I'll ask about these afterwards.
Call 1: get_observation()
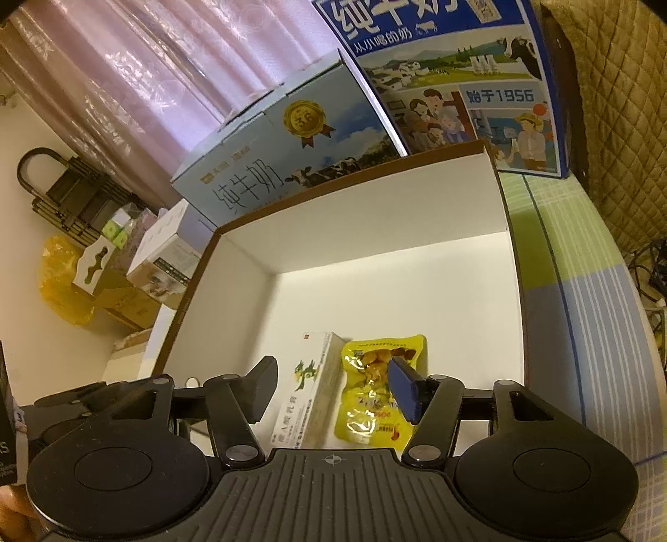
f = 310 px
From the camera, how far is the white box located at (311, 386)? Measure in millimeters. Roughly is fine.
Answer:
289 mm
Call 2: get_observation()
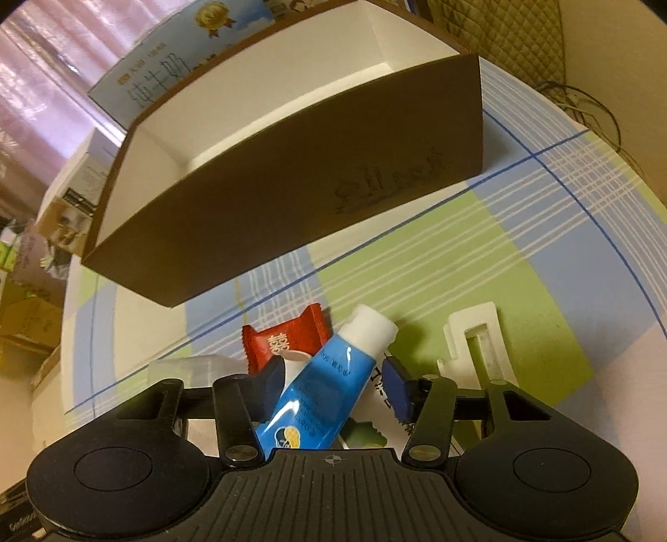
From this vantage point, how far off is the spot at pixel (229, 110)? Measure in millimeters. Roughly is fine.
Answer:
356 mm
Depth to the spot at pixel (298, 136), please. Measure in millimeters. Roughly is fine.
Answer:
168 mm
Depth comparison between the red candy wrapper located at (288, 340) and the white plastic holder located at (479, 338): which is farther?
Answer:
the red candy wrapper
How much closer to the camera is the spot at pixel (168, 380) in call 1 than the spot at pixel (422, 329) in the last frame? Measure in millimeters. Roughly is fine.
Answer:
120 mm
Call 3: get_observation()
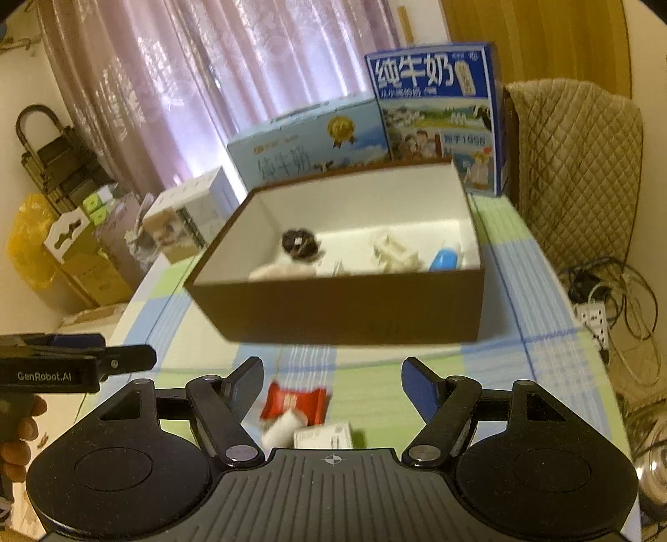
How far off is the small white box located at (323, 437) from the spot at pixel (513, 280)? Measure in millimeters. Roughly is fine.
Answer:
306 mm
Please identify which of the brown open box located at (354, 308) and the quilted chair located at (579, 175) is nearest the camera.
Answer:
the brown open box
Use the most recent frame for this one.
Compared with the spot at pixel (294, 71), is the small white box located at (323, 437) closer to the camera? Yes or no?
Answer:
yes
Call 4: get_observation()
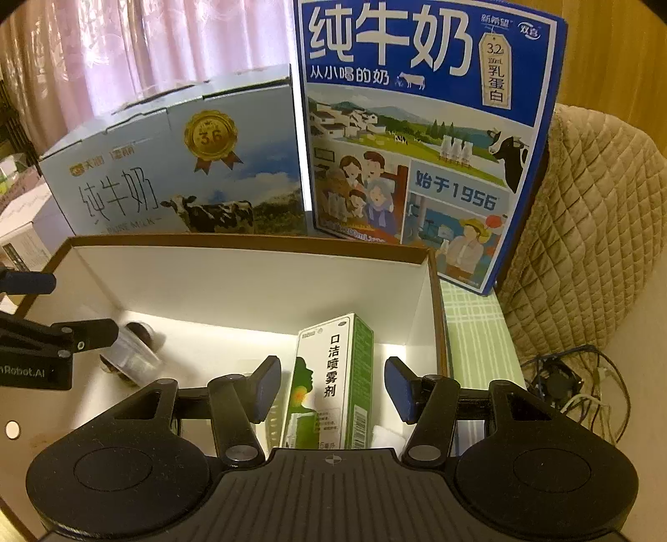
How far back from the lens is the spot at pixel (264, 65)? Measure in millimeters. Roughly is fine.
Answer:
923 mm
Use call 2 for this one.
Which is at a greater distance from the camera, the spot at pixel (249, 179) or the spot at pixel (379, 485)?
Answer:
the spot at pixel (249, 179)
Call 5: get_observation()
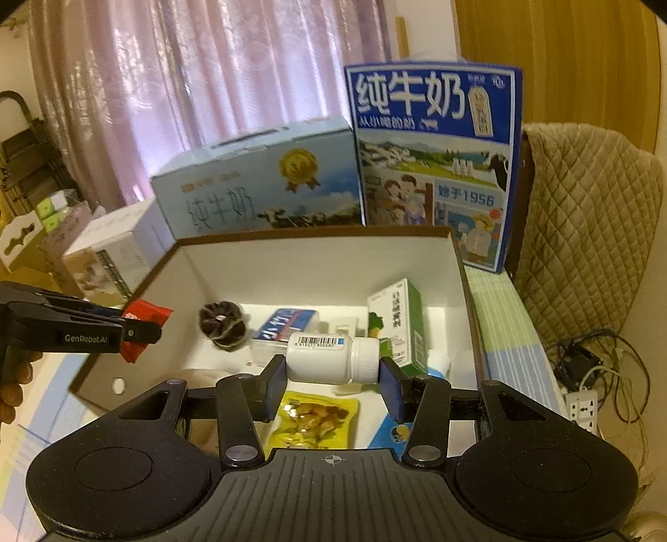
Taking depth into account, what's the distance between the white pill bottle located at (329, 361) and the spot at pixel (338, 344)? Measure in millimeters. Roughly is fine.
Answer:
9 mm
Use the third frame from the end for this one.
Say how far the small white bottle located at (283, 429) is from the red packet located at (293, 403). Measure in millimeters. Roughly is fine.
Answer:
35 mm
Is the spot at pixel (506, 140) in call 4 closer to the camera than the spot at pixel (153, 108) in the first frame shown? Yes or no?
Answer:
yes
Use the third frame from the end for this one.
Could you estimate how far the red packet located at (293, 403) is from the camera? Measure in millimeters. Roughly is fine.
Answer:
312 mm
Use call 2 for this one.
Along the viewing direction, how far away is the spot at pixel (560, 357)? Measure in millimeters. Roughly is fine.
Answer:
160 mm
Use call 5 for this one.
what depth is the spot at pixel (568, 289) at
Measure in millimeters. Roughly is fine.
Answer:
503 mm
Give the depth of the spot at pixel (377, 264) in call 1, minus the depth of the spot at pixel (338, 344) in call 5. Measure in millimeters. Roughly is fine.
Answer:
223 mm
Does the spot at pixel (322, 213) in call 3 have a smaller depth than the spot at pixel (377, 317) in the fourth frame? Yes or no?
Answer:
no
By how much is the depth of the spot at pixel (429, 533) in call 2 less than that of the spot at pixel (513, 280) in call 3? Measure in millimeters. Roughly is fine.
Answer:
328 mm
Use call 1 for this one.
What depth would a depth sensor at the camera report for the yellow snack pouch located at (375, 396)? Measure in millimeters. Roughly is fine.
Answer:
259 mm
